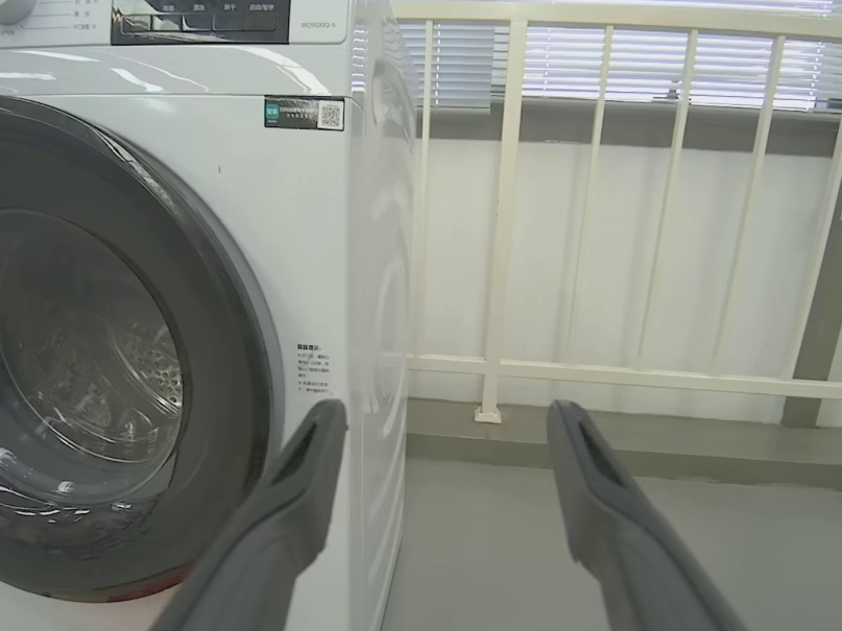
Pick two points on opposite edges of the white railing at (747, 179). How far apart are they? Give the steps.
True size: about 92.1 cm
Opposite edges: (734, 392), (758, 14)
Size in the image = sqrt((758 - 734)^2 + (392 - 14)^2) = 379 px
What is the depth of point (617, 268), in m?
1.407
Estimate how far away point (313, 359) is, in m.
0.477
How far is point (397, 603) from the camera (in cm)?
86.2
